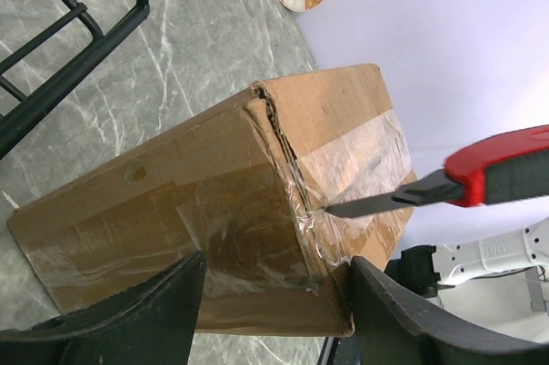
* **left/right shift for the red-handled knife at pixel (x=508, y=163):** 7.3 cm to the right.
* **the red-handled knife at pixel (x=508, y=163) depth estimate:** 10.7 cm.
